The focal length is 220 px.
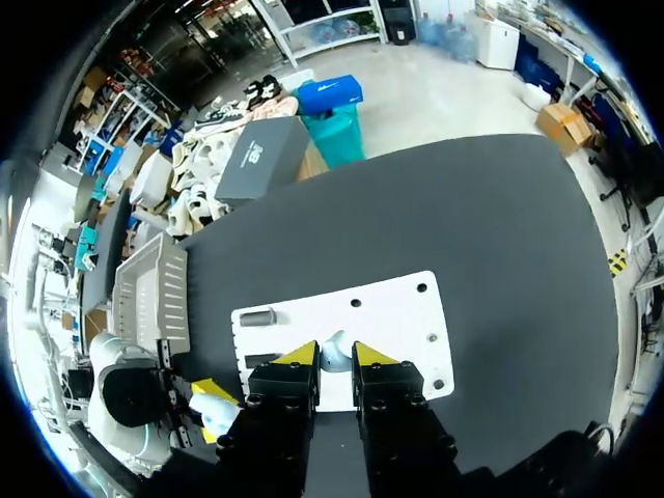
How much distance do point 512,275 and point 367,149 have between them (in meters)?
1.24

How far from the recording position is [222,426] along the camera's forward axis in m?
0.11

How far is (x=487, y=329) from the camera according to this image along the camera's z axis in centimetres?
21.3

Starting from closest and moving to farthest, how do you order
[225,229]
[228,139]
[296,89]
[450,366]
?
[450,366], [225,229], [228,139], [296,89]

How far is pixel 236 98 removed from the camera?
2.01 meters

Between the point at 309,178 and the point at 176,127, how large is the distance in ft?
11.19

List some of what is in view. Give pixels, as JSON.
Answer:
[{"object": "small white earbud", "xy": [332, 350]}]

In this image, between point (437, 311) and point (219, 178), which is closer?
point (437, 311)

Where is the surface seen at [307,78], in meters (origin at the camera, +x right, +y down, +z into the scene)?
(-0.188, -1.183, 1.047)

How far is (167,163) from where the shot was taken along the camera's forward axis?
120.8 cm

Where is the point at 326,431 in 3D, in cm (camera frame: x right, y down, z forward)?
(-1.4, 23.7, 23.6)

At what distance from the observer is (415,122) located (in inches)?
47.27

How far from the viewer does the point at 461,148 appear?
27.6cm

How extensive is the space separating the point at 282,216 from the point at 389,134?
1.24 m

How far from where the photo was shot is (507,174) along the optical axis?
244mm

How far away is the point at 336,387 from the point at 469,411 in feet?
0.59

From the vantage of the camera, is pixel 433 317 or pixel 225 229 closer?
pixel 433 317

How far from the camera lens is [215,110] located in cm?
81.0
